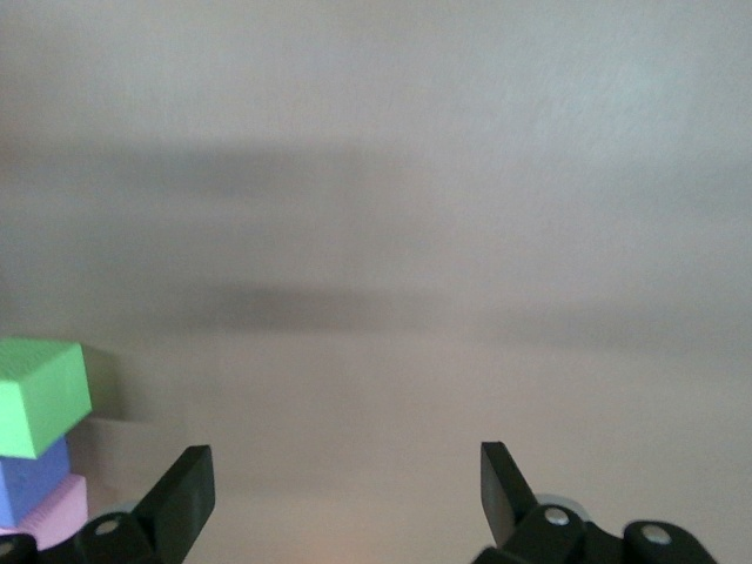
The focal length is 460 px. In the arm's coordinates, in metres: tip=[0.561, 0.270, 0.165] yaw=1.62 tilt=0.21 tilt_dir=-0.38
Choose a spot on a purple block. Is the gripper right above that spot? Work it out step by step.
Purple block: pixel (29, 481)
Going straight down, the gripper lands at: (382, 296)
Offset right in the picture ~ -0.275 m
Offset up in the picture ~ -0.144 m
Picture right, in the arm's axes = (cos(yaw), sin(yaw)) = (cos(1.62), sin(1.62)) = (-0.049, 0.999)
Picture up, in the arm's axes = (-sin(yaw), cos(yaw)) = (-0.999, -0.049)
Move = offset right * picture right + offset up * picture up = -0.275 * (-0.049, 0.999) + (-0.144) * (-0.999, -0.049) = (0.157, -0.268) m
Goal = tip + move = (0.561, 0.270) + (0.157, -0.268) = (0.718, 0.002) m
Distance to move = sqrt(0.157**2 + (-0.268)**2) = 0.311 m
Lined up (within 0.02 m)? 0.311 >= 0.02, so no
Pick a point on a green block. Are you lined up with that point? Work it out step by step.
Green block: pixel (45, 398)
Going straight down, the gripper lands at: (382, 296)
Offset right in the picture ~ -0.240 m
Offset up in the picture ~ -0.067 m
Picture right, in the arm's axes = (cos(yaw), sin(yaw)) = (cos(1.62), sin(1.62)) = (-0.049, 0.999)
Picture up, in the arm's axes = (-sin(yaw), cos(yaw)) = (-0.999, -0.049)
Move = offset right * picture right + offset up * picture up = -0.240 * (-0.049, 0.999) + (-0.067) * (-0.999, -0.049) = (0.079, -0.236) m
Goal = tip + move = (0.561, 0.270) + (0.079, -0.236) = (0.640, 0.034) m
Distance to move = sqrt(0.079**2 + (-0.236)**2) = 0.249 m
Lined up (within 0.02 m)? 0.249 >= 0.02, so no
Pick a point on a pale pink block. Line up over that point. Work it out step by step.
Pale pink block: pixel (59, 517)
Going straight down, the gripper lands at: (382, 296)
Offset right in the picture ~ -0.272 m
Offset up in the picture ~ -0.191 m
Picture right, in the arm's axes = (cos(yaw), sin(yaw)) = (cos(1.62), sin(1.62)) = (-0.049, 0.999)
Picture up, in the arm's axes = (-sin(yaw), cos(yaw)) = (-0.999, -0.049)
Move = offset right * picture right + offset up * picture up = -0.272 * (-0.049, 0.999) + (-0.191) * (-0.999, -0.049) = (0.204, -0.262) m
Goal = tip + move = (0.561, 0.270) + (0.204, -0.262) = (0.765, 0.008) m
Distance to move = sqrt(0.204**2 + (-0.262)**2) = 0.332 m
Lined up before the move (within 0.02 m)? 0.332 >= 0.02, so no
